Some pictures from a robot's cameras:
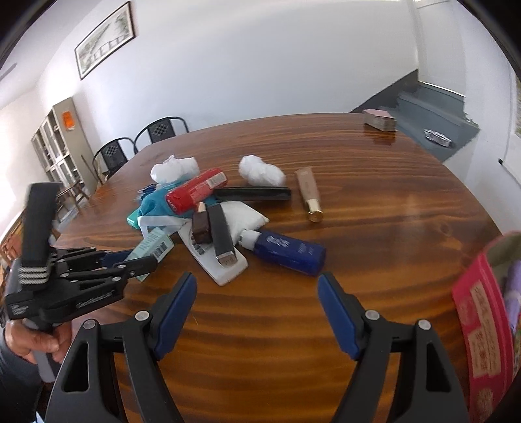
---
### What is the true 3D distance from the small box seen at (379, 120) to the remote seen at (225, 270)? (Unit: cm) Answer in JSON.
{"estimate_cm": 56.2}

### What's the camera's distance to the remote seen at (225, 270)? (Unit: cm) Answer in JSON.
{"estimate_cm": 18.5}

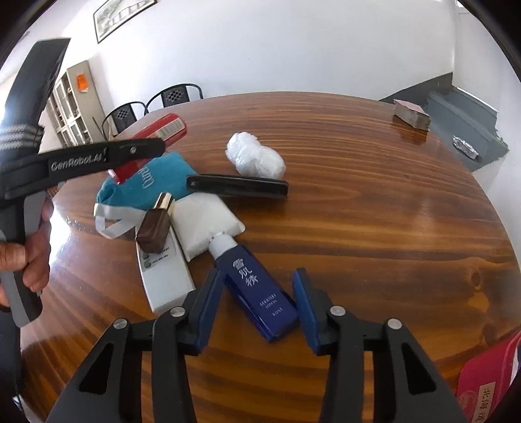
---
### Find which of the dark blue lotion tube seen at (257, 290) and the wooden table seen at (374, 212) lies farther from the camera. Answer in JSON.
{"estimate": "wooden table"}

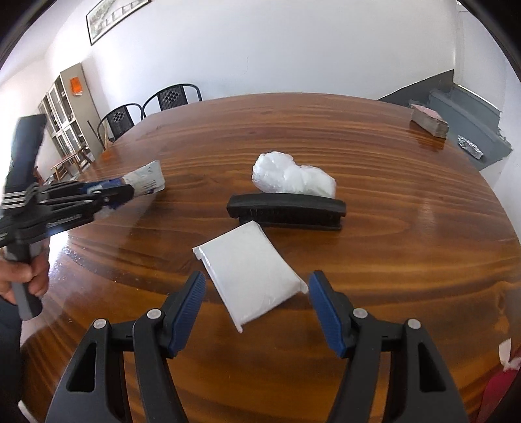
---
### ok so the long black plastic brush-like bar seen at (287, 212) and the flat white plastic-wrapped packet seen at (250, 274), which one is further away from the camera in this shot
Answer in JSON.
{"estimate": "long black plastic brush-like bar"}

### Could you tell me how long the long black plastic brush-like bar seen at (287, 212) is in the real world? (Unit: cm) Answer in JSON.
{"estimate_cm": 10.1}

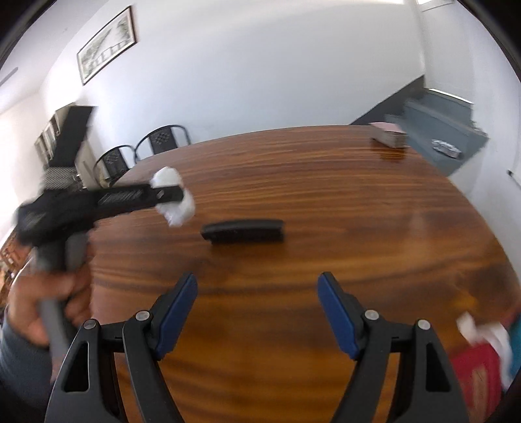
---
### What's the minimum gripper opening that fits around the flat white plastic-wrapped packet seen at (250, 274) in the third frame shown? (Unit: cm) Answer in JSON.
{"estimate_cm": 5.0}

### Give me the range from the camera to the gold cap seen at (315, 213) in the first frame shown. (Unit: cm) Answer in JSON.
{"estimate_cm": 22.5}

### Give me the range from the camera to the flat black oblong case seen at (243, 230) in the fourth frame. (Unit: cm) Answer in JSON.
{"estimate_cm": 23.3}

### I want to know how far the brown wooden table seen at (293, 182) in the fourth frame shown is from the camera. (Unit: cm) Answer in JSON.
{"estimate_cm": 33.7}

